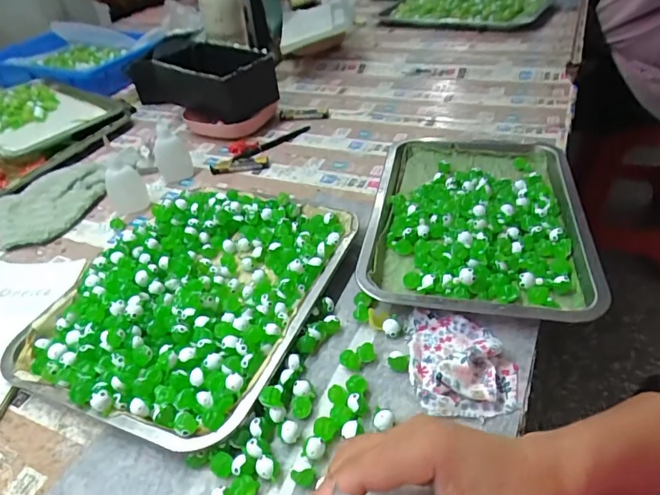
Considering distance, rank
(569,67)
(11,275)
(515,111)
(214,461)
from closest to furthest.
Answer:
(214,461), (11,275), (515,111), (569,67)

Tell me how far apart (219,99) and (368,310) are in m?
0.431

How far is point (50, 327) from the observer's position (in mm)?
434

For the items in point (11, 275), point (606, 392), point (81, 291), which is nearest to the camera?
point (81, 291)

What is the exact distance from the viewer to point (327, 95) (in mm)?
749

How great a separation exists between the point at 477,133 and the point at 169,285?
1.429ft

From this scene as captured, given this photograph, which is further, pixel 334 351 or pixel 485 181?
pixel 485 181

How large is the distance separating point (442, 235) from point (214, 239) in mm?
241

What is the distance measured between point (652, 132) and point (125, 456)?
1.192 m

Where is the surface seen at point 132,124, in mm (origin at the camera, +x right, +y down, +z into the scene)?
(-330, -205, 792)

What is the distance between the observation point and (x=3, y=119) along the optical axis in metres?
0.773

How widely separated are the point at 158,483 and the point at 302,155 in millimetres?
432

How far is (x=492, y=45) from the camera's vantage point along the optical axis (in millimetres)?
715

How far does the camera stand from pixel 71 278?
49.1 centimetres

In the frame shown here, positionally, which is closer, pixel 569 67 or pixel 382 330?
pixel 382 330

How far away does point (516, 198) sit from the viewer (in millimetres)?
505

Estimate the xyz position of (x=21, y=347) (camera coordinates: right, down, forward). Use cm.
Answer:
(-27.1, 8.8, 41.5)

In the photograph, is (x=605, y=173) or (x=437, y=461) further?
(x=605, y=173)

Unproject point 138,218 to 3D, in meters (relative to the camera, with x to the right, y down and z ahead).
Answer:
(-0.235, -0.036, 0.581)

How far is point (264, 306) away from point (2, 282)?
0.961 feet

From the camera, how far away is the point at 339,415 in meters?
0.343

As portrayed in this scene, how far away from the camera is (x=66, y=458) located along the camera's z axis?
351mm

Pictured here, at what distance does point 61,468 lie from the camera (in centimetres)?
34.6
